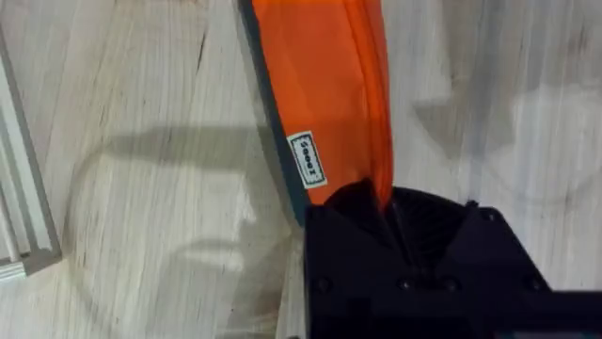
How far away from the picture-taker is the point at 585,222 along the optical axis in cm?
31.9

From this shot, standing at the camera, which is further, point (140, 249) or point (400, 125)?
point (400, 125)

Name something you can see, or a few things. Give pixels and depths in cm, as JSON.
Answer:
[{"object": "small white label", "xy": [308, 161], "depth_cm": 20.9}]

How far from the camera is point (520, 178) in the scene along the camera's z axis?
0.309 metres

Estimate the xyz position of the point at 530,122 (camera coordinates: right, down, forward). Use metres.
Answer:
(0.212, -0.046, 0.312)

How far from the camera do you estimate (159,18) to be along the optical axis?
0.260 meters

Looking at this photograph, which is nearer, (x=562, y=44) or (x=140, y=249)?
(x=140, y=249)

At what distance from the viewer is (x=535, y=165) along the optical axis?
1.023ft

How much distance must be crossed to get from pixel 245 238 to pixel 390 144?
0.459 feet

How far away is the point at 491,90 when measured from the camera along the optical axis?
1.005 feet

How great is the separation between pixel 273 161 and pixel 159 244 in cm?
10.6

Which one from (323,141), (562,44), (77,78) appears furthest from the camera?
(562,44)

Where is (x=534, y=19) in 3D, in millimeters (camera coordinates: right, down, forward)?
(219, -142, 316)

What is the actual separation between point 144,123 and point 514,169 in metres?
0.316

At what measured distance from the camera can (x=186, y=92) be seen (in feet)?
0.860

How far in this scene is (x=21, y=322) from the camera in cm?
24.0

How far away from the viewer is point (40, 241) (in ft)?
0.771

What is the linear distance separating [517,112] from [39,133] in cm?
39.1
